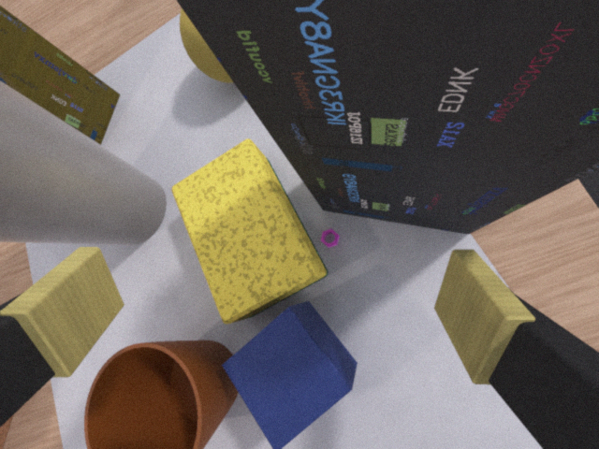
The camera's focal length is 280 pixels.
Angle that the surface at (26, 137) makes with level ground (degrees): 84
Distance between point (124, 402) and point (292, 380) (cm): 9.5
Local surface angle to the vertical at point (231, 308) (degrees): 90
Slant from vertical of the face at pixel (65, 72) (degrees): 0
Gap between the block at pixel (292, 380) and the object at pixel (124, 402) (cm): 0.9
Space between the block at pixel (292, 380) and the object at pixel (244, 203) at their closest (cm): 0.7
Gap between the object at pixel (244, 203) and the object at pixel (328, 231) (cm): 0.5
